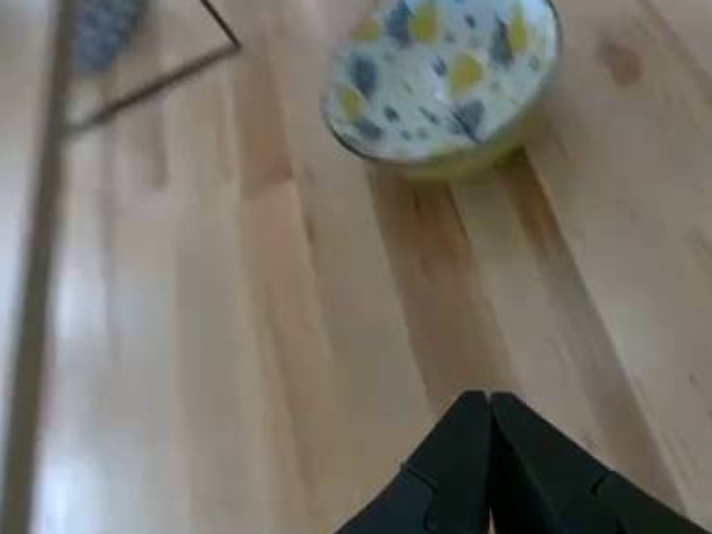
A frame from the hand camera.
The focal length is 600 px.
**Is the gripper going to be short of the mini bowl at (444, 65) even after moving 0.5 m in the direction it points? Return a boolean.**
false

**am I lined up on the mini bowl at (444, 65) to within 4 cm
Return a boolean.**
false

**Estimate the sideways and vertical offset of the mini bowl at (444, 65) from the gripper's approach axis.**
0.010 m left, then 0.075 m up

